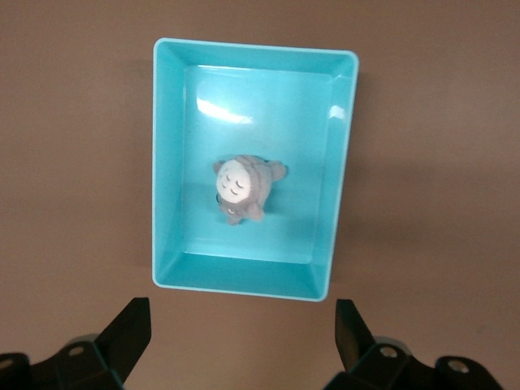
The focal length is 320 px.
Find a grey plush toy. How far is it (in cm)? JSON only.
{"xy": [246, 178], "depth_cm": 42.2}
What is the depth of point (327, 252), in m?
0.426
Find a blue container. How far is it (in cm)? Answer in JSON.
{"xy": [266, 101], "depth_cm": 47.5}
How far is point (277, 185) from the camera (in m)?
0.503
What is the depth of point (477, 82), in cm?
45.8
